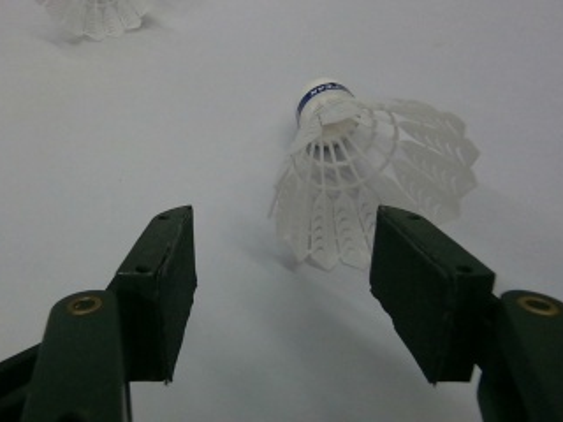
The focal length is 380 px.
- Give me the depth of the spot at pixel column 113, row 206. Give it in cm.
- 15.1 centimeters
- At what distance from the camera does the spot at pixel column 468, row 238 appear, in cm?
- 15.0 centimeters
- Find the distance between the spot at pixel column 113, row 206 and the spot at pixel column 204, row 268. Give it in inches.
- 1.9 inches
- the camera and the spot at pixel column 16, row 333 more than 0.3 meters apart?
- No
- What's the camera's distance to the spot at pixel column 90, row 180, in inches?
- 6.2 inches
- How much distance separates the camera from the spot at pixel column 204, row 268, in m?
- 0.137 meters
